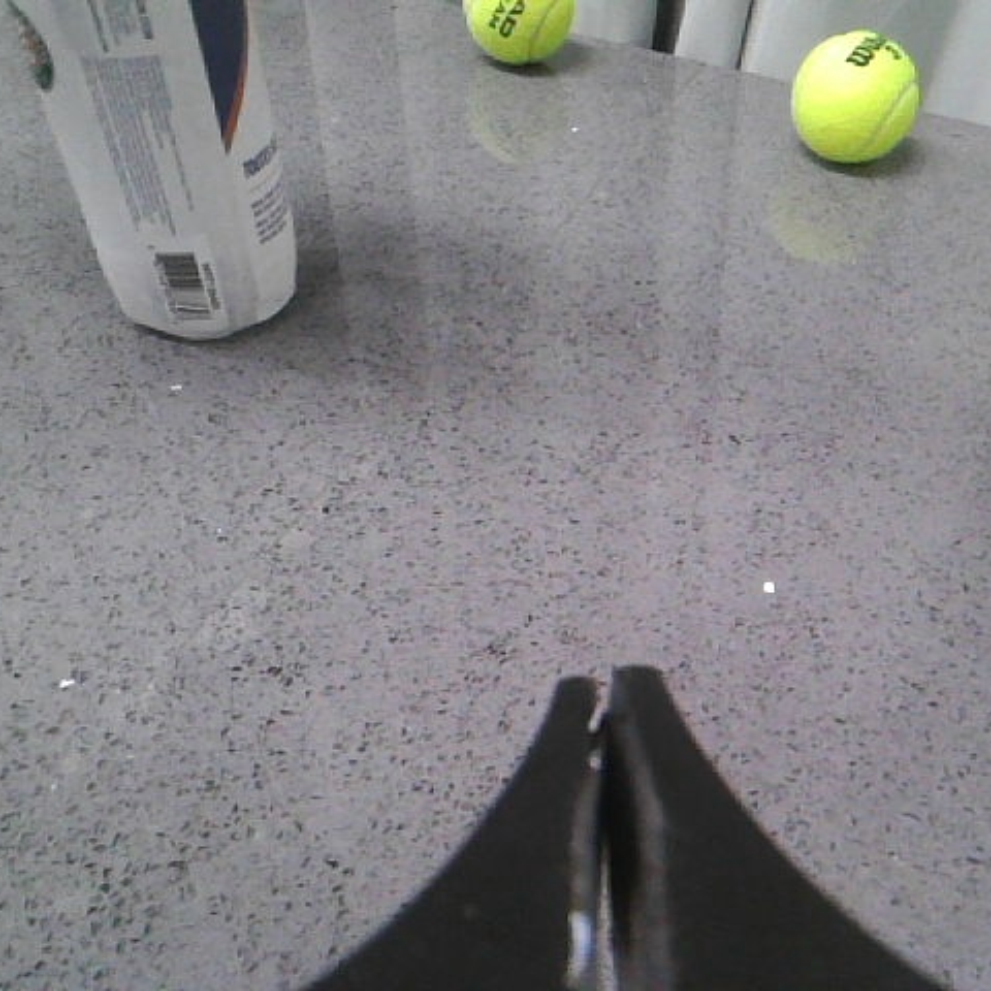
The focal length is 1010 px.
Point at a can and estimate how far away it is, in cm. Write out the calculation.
Pixel: (172, 166)
Opposite edges: (71, 184), (273, 117)
Apparent span = sqrt((273 - 71)^2 + (184 - 117)^2) = 213 px
True span: about 7.3 cm
Depth = focal length * true span / apparent span = 1010 * 7.3 / 213 = 34.6 cm
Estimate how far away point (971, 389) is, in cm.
42.3
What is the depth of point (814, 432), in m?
0.394
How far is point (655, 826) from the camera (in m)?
0.081
